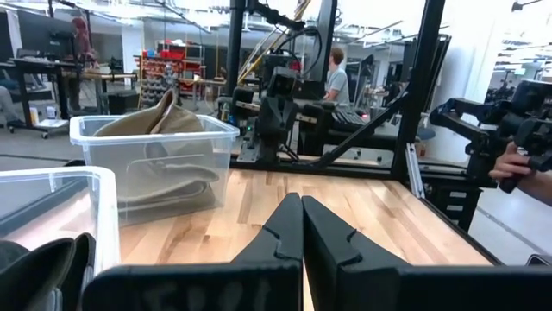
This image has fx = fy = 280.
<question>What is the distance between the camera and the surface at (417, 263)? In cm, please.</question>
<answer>34.3 cm from the camera.</answer>
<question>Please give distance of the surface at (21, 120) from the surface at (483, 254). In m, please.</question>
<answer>It comes to 4.579 m.</answer>
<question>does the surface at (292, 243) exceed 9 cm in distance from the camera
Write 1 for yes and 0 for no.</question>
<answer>0</answer>
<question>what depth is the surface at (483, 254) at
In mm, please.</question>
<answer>About 368 mm.</answer>
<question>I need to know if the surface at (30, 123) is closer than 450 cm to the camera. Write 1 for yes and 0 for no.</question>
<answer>1</answer>
